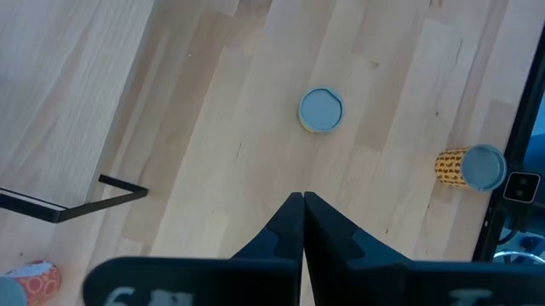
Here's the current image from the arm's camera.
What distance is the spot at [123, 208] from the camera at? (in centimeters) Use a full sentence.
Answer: The range from the camera to the spot at [123, 208] is 40.6 cm.
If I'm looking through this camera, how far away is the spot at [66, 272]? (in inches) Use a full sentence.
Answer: From where the picture was taken, the spot at [66, 272] is about 15.7 in away.
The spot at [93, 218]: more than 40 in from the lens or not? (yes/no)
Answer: No
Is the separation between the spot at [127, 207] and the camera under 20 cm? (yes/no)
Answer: No
